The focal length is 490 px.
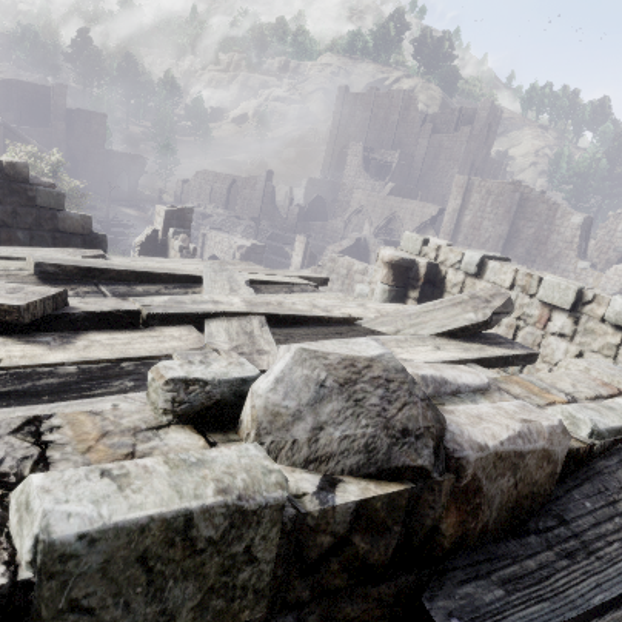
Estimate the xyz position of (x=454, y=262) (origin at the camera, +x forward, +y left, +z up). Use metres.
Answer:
(9.05, -2.49, 0.84)

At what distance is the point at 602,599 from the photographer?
159 centimetres

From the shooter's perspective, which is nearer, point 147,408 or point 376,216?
point 147,408

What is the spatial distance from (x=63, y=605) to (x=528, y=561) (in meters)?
1.46

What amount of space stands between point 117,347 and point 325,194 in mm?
71691

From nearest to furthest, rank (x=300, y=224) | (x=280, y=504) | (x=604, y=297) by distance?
(x=280, y=504) → (x=604, y=297) → (x=300, y=224)

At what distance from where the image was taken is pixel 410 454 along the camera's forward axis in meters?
1.39

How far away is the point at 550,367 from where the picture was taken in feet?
25.1

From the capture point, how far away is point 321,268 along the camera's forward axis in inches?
1060

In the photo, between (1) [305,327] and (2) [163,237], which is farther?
(2) [163,237]

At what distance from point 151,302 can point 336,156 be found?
75.2 meters

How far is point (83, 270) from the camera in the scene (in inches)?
207

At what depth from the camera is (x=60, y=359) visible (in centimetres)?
310

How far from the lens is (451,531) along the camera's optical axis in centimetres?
153

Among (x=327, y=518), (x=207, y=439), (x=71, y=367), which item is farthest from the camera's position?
(x=71, y=367)

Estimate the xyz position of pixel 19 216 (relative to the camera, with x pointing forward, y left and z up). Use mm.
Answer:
(9133, 5697, 1847)

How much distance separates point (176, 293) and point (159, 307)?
131 centimetres

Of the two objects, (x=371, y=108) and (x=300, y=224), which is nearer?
(x=300, y=224)

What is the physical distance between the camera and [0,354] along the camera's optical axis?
9.82ft

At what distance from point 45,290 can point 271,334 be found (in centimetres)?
184

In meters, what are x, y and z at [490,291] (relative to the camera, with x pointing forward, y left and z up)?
(5.70, -1.95, 0.20)

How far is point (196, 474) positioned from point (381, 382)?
629 millimetres

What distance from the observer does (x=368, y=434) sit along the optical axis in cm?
136
